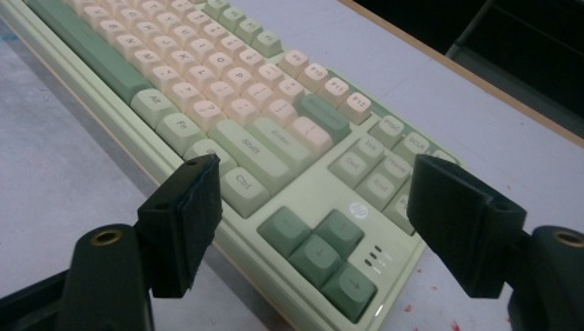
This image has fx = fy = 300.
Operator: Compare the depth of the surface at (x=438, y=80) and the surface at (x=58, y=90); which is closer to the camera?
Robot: the surface at (x=58, y=90)
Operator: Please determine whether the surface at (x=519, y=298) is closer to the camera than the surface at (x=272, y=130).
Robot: yes
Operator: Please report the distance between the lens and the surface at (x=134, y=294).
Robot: 5 centimeters
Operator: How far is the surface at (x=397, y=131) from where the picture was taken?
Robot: 19 centimeters
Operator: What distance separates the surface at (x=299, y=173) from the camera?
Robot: 16 centimeters
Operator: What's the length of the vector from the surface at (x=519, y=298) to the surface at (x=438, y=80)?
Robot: 34 centimeters
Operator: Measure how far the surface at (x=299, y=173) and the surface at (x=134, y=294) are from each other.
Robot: 12 centimeters
